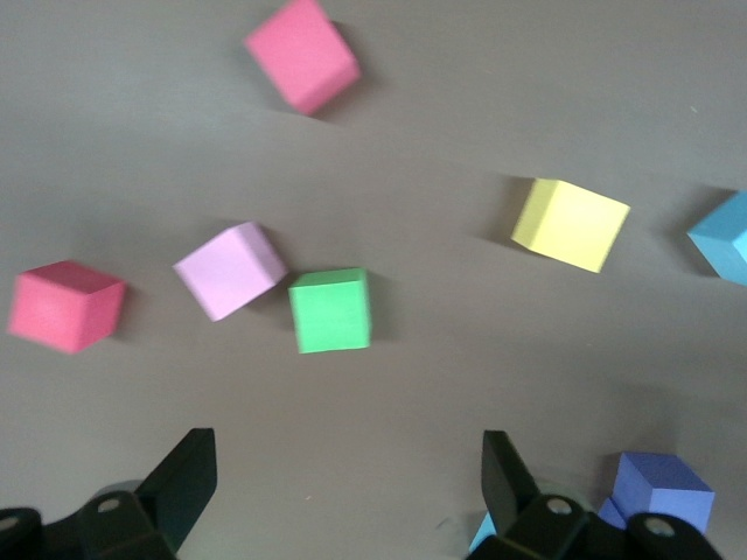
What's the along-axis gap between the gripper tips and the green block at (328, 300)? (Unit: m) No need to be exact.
The green block at (328, 300): 0.23 m.
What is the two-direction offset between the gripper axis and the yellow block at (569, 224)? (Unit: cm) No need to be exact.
Aligning the claw with the yellow block at (569, 224) in the gripper's own frame takes 17 cm to the right and 9 cm up.
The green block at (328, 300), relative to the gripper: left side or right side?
Should be left.
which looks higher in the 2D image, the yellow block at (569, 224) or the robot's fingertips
The yellow block at (569, 224) is higher in the 2D image.
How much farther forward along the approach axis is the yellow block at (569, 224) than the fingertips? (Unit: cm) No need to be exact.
Approx. 21 cm.
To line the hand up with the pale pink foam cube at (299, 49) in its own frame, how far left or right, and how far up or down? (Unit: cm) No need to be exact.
Shift 5 cm to the left and 23 cm up.
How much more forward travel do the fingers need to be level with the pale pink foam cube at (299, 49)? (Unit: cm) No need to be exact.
Something like 20 cm.
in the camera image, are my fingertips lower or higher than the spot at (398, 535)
In the camera image, the fingertips appear higher than the spot at (398, 535).
